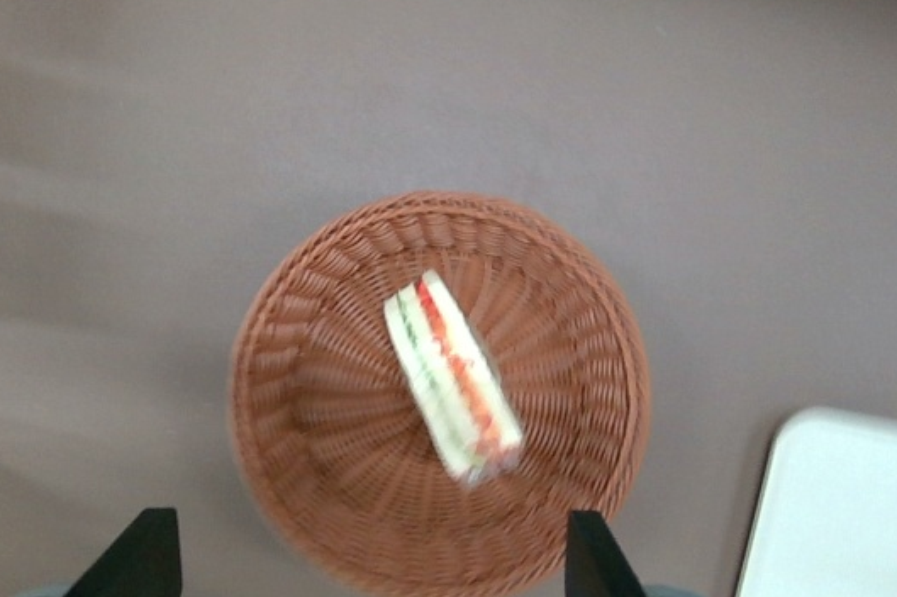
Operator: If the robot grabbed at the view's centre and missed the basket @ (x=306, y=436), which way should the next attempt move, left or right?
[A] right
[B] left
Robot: B
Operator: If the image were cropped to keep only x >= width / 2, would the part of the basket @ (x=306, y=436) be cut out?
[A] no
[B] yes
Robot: B
